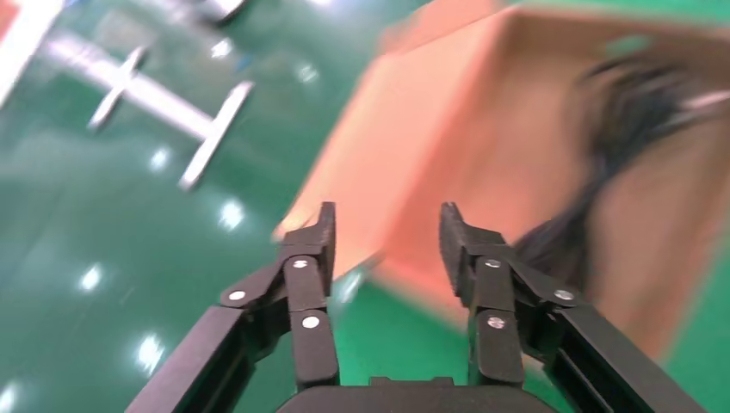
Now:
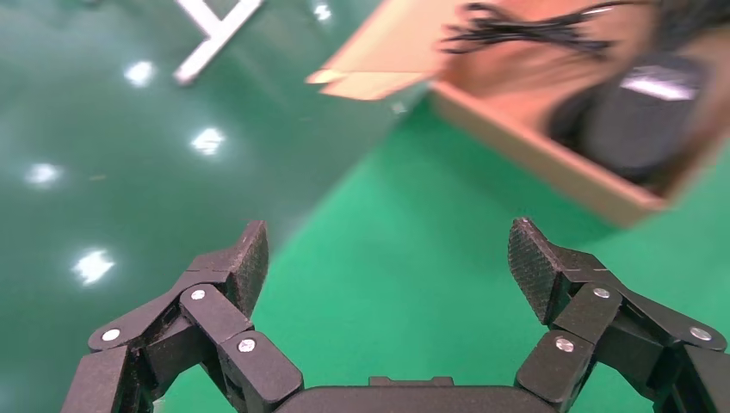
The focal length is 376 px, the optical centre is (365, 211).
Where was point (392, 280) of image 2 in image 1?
out of view
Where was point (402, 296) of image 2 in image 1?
out of view
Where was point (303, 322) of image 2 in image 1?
out of view
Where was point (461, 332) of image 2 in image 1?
out of view
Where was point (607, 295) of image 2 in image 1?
on the gripper
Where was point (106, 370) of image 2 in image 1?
on the gripper
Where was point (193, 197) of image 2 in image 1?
hidden
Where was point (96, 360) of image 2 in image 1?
on the gripper
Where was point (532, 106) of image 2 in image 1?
hidden
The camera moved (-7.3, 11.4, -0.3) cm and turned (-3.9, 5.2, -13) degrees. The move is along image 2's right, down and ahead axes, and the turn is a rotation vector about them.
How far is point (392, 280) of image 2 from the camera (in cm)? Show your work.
Match in image 1: out of view, so can't triangulate
Depth by eye ≈ 31.3 cm
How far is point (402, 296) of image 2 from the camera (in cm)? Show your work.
Match in image 1: out of view, so can't triangulate
Depth by eye ≈ 30.7 cm
